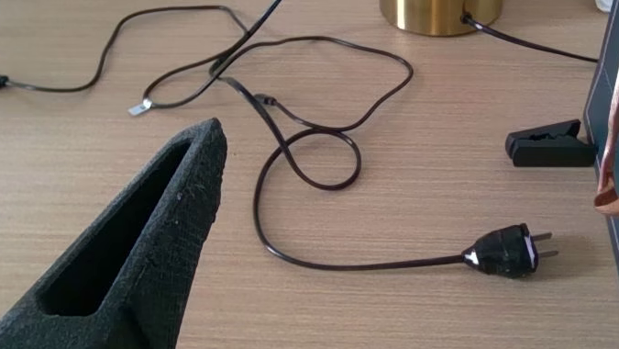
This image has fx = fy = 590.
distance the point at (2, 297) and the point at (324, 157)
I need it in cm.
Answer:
about 21.7 cm
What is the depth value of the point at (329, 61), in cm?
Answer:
about 51.1 cm
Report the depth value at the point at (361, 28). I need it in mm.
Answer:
about 539 mm
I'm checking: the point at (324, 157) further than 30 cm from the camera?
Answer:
yes
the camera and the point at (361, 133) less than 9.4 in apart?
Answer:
no
